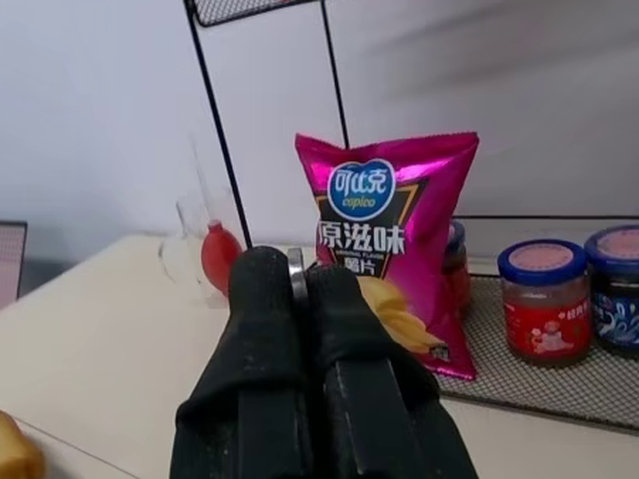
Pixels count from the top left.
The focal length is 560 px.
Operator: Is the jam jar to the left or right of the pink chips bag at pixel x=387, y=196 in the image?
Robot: right
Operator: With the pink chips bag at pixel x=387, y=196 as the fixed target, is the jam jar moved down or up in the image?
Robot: up
